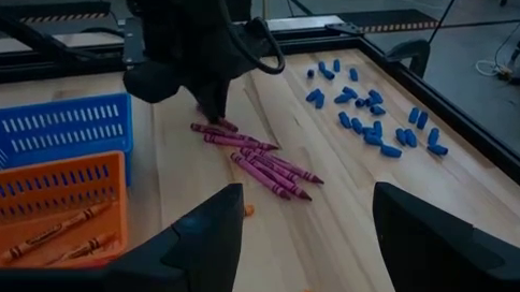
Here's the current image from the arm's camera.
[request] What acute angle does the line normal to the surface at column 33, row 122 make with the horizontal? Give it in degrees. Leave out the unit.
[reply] 13
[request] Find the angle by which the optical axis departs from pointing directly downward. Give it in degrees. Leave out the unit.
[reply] 50
